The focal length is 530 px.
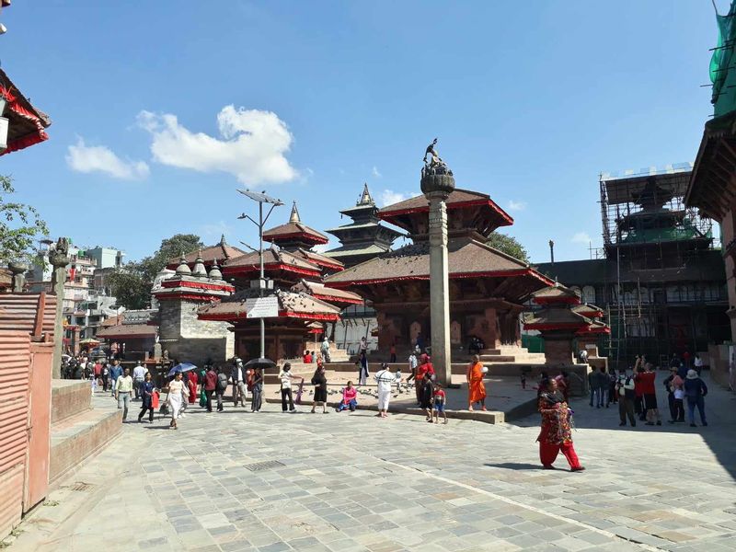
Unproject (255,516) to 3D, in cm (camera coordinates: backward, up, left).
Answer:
(-625, -282, 132)

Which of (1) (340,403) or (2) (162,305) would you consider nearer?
(1) (340,403)

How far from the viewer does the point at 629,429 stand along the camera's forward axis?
1343 cm

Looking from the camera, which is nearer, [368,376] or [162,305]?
[368,376]

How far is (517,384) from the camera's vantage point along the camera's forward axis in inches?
843

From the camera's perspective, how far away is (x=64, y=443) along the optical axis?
8055mm

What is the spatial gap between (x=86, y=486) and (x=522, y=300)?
85.4 ft

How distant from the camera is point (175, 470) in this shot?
348 inches

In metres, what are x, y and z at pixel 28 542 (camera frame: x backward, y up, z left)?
(-5.60, -2.80, 3.57)

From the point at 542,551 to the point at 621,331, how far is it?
148ft

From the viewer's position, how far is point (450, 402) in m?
16.0

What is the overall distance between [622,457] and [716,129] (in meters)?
12.4

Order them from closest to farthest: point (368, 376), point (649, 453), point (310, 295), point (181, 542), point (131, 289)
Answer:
point (181, 542) → point (649, 453) → point (368, 376) → point (310, 295) → point (131, 289)

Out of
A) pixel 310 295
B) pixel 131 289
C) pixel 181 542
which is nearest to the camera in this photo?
pixel 181 542

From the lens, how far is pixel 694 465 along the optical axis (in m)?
8.76

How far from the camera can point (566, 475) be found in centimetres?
795

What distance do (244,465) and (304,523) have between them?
3.36m

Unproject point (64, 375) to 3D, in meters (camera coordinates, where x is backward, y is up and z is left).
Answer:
(-26.70, -5.01, 15.20)

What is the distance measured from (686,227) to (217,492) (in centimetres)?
5103

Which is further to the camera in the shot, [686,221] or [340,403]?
[686,221]

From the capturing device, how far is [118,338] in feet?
157

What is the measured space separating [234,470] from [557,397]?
5.31m

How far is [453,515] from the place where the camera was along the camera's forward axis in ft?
19.9
